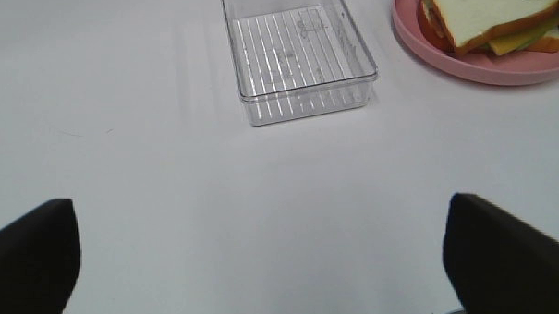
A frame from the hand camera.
How far must I push the gripper forward so the fingertips line up with the pink plate @ (x=520, y=67)? I need it in centimetres. Roughly is fine. Answer in JSON.
=> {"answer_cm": 35}
